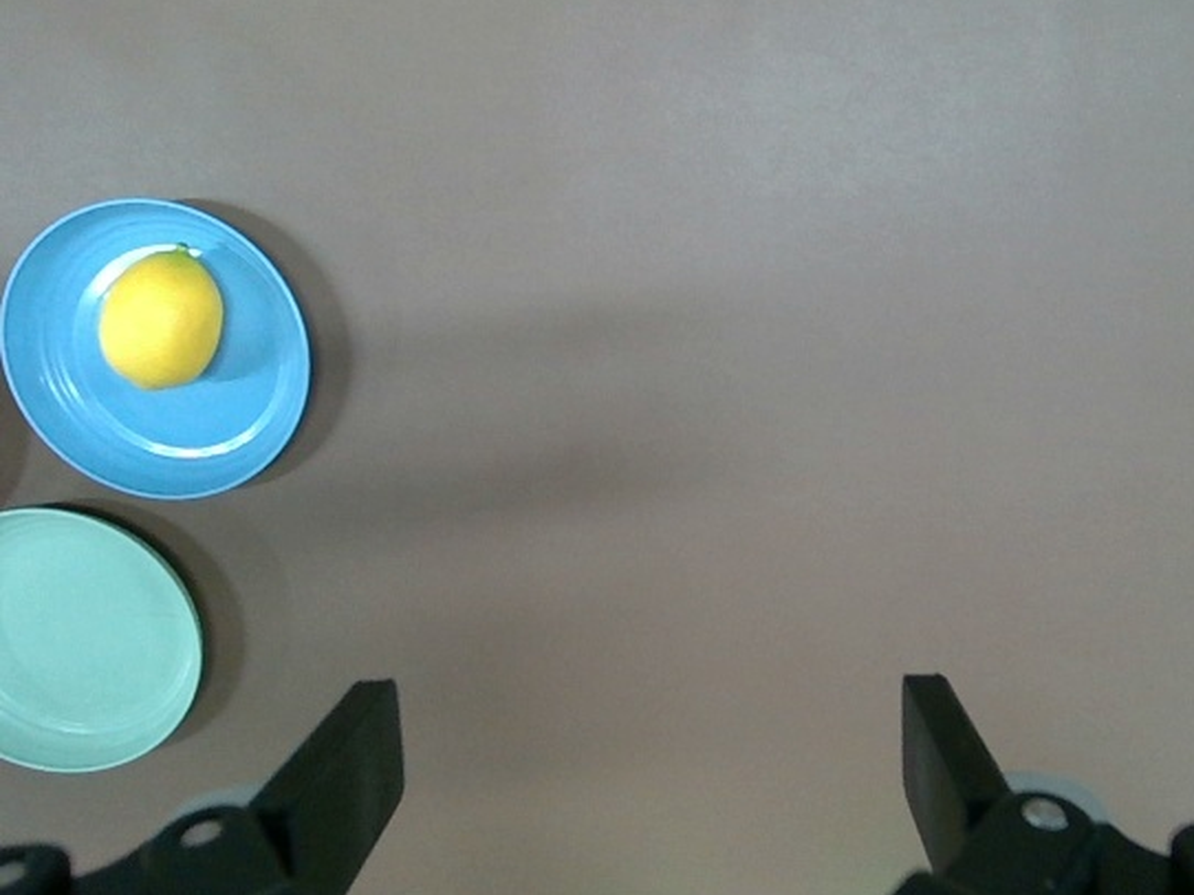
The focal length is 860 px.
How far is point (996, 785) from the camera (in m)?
0.12
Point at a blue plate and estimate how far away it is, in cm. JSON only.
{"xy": [247, 424], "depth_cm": 57.5}
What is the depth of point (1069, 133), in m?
0.55
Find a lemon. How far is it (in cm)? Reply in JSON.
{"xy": [161, 320], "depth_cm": 50.8}
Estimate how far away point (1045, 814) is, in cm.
10.3
